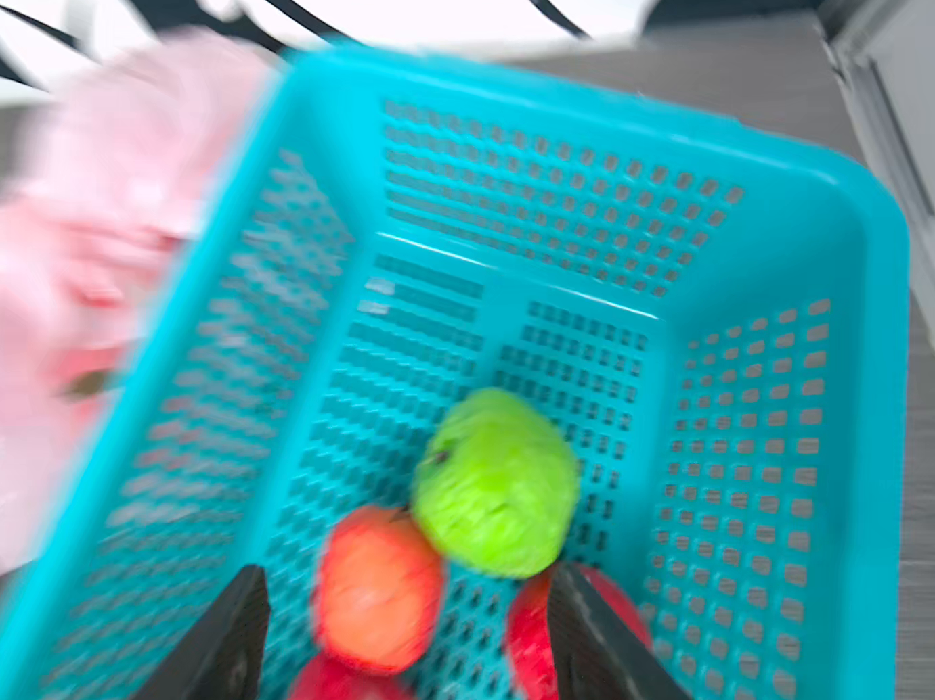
**camera to the teal basket at (472, 226) distance pls
(in cm) Format: JSON**
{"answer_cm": 28.2}

**Width across the green fruit at (495, 485), please. (in cm) Format: JSON**
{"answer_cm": 7.0}

**How much distance lies between the teal basket at (472, 226) and the green fruit at (495, 485), point to point, in cm? Format: JSON**
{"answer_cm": 15.0}

**What's the distance from my viewpoint to the green fruit at (495, 485), in cm? Format: JSON**
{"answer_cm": 19.2}

